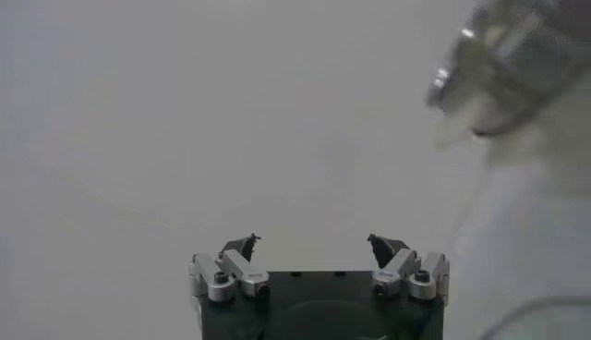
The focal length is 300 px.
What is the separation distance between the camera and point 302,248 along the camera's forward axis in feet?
1.578

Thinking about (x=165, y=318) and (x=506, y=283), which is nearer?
(x=506, y=283)

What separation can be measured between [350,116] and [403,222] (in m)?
0.179

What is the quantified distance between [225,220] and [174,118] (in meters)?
0.190

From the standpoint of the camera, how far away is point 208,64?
0.504 m

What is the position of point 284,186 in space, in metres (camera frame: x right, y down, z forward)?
(-0.019, 0.024, 0.484)

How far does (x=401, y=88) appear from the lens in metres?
0.464

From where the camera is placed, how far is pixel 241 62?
0.498 meters

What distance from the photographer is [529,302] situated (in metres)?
0.362

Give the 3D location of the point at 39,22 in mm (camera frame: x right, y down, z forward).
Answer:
(-450, -259, 526)

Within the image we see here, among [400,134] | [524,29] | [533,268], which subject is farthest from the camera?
[400,134]

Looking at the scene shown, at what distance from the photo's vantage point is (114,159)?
51.6cm

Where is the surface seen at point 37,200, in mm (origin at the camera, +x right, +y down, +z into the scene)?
(-455, 50, 527)

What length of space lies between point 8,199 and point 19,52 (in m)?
0.258

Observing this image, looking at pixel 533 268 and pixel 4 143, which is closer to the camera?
pixel 533 268

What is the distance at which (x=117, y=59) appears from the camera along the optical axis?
52.0cm

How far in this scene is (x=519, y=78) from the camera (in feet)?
0.844

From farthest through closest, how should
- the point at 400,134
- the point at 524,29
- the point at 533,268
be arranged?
1. the point at 400,134
2. the point at 533,268
3. the point at 524,29

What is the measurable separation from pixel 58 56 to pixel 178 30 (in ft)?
0.731

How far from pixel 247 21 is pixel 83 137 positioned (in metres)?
0.344

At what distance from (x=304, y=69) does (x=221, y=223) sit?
0.924 feet

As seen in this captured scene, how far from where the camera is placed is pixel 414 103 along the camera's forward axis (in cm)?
46.0
